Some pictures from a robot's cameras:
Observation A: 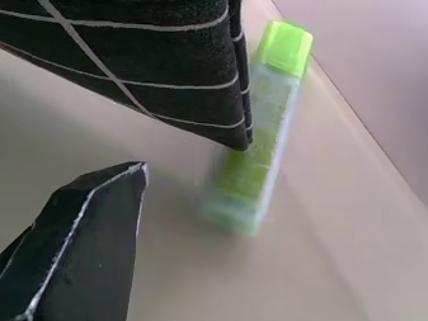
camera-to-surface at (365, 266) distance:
19.2cm
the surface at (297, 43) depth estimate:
25.0cm
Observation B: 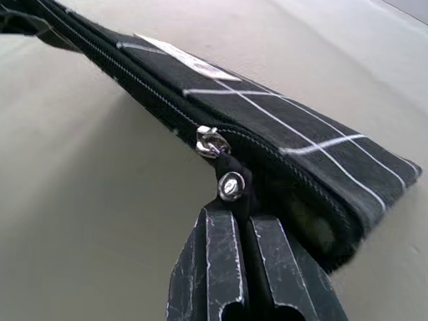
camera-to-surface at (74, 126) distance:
25.3cm
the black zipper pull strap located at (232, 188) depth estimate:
8.3cm
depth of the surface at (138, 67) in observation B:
11.5cm
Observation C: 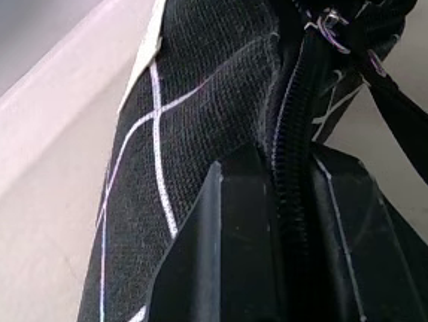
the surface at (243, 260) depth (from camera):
6.5cm
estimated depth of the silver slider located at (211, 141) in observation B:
9.3cm
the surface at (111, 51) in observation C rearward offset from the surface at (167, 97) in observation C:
18.7cm
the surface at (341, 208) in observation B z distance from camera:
7.4cm
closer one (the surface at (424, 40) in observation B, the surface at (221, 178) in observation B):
the surface at (221, 178) in observation B
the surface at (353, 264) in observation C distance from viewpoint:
6.6cm
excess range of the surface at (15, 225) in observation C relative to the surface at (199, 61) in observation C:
11.9cm
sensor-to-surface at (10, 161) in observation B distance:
25.1cm
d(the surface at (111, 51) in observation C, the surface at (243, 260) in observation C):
26.6cm
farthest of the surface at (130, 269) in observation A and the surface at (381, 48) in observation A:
the surface at (381, 48) in observation A
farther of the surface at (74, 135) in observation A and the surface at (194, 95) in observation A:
the surface at (74, 135) in observation A
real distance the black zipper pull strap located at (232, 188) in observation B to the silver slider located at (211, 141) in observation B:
1.7cm
